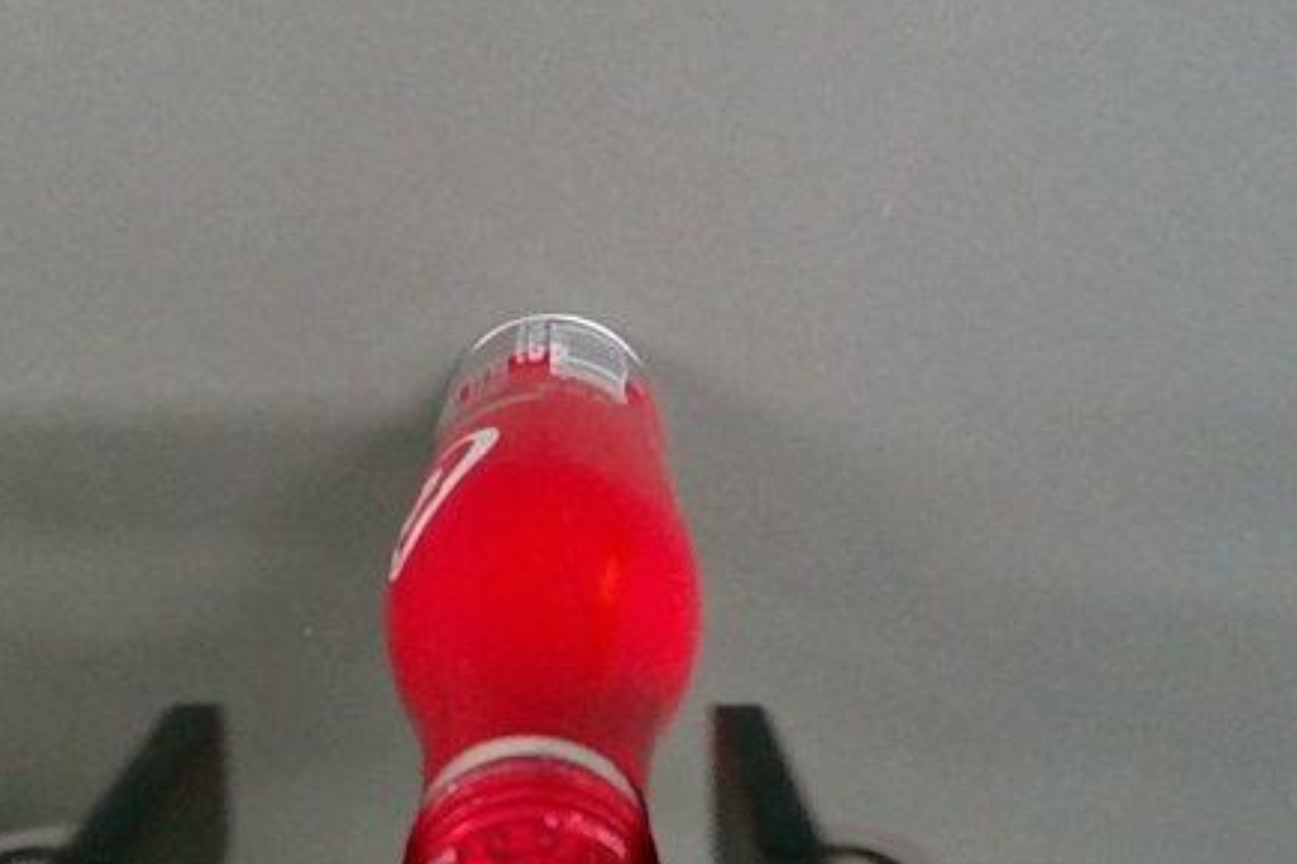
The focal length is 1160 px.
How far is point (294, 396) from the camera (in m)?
0.287
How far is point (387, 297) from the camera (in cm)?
28.0
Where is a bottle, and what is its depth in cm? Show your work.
Location: (542, 626)
Edges: (398, 693), (682, 693)
Apparent size = 682 − 398 = 284 px
Physical size ≈ 4.2 cm
Distance from the camera = focal length × physical size / apparent size = 1160 × 4.2 / 284 = 17.2 cm
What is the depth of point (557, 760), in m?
0.139
